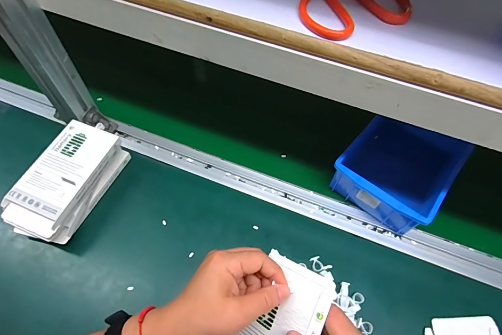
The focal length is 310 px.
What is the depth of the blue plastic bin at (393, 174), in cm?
44.0
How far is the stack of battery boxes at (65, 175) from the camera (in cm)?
41.7
